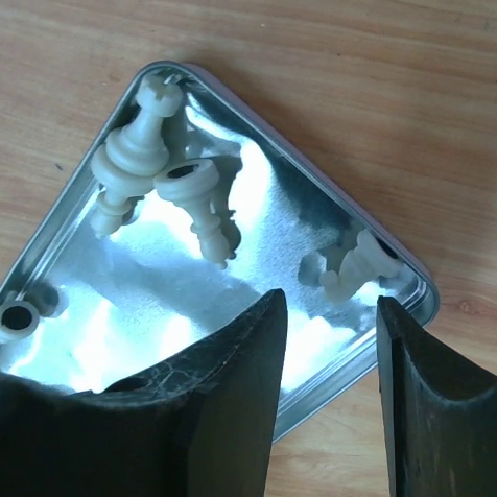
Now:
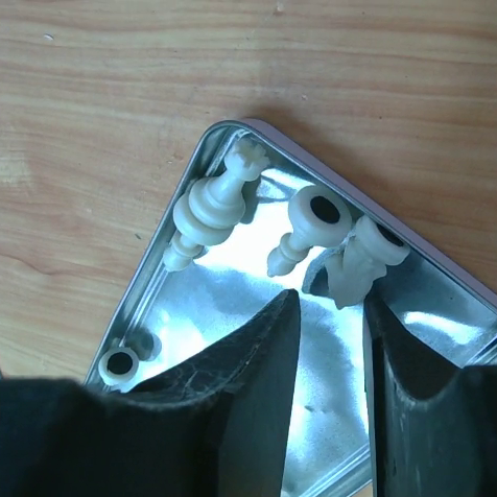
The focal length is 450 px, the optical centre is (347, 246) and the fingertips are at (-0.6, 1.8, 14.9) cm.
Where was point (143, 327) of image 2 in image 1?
[46, 280]
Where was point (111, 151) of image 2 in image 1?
[31, 65]
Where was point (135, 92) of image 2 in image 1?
[64, 0]
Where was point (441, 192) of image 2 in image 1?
[390, 135]
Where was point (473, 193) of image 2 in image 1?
[420, 138]
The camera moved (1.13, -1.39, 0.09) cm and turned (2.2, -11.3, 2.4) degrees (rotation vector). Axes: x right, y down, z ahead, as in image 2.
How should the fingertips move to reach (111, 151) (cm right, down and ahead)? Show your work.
Match in image 1: (31, 65)
Lens distortion: small
Without the rotation = (31, 65) rotated by (-2.2, 11.3, -2.4) degrees = (146, 113)
Parallax in y = 113 − 151 = -38 px
Pixels from centre = 113 − 246 = -133 px
Depth = (focal length × move down − pixels from centre × move ahead) / parallax = (450 × (-1.39) − (-133) × 0.09) / (-38) = (-625.5 − (-11.97)) / (-38) = -613.53 / (-38) = 16.1 cm
Right of the camera = (x − centre x) × depth / focal length = (111 − 347) × 16.1 / 450 = -8.4 cm
Down from the camera = (y − centre y) × depth / focal length = (151 − 246) × 16.1 / 450 = -3.4 cm
Offset = (right, down, depth) − fingertips = (-8.4, -3.4, 16.1) − (-0.6, 1.8, 14.9) = (-7.8, -5.2, 1.2) cm
Is that point where the fingertips would close? no
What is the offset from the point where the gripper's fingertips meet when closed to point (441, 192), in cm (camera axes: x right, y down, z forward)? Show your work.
Match in image 1: (390, 135)
Lens distortion: small
Without the rotation = (390, 135) rotated by (-2.2, 11.3, -2.4) degrees = (477, 146)
Parallax in y = 146 − 192 = -46 px
Pixels from centre = 146 − 246 = -100 px
Depth = (focal length × move down − pixels from centre × move ahead) / parallax = (450 × (-1.39) − (-100) × 0.09) / (-46) = (-625.5 − (-9)) / (-46) = -616.5 / (-46) = 13.4 cm
Right of the camera = (x − centre x) × depth / focal length = (441 − 347) × 13.4 / 450 = 2.8 cm
Down from the camera = (y − centre y) × depth / focal length = (192 − 246) × 13.4 / 450 = -1.6 cm
Offset = (right, down, depth) − fingertips = (2.8, -1.6, 13.4) − (-0.6, 1.8, 14.9) = (3.4, -3.4, -1.5) cm
Is that point where the fingertips would close? no
